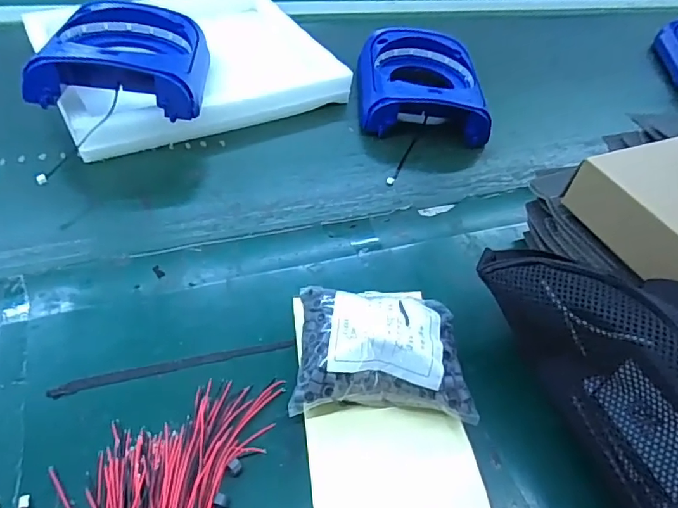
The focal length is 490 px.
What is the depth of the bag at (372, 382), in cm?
38.6
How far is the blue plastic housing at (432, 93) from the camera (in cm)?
69.3
